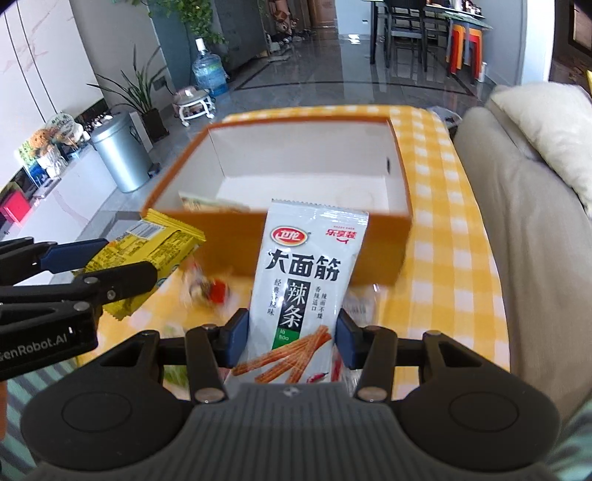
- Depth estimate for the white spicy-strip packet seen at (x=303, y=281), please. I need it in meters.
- 0.137 m
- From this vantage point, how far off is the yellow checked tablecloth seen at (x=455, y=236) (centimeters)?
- 33.7 cm
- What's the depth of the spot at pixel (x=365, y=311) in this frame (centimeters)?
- 26.4 cm
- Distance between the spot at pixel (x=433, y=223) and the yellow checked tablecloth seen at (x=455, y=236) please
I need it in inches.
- 1.5 in
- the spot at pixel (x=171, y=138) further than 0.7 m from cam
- Yep
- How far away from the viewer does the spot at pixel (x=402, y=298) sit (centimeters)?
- 29.5 cm
